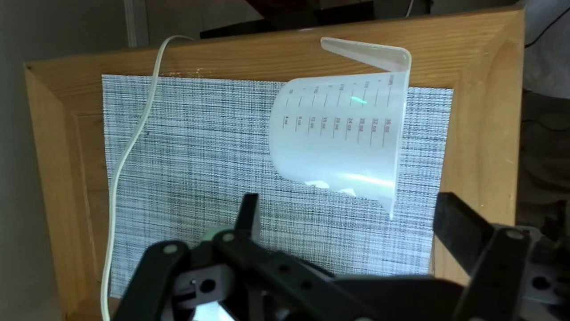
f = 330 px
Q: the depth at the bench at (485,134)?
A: That's 35.8 cm.
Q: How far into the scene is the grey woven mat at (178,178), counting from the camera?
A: It's 45.2 cm away.
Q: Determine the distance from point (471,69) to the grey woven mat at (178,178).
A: Around 38.2 cm, point to point.
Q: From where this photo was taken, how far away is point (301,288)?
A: Roughly 8.3 cm.
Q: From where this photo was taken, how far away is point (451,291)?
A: 9.1 cm.
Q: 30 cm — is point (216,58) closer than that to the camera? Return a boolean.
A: false
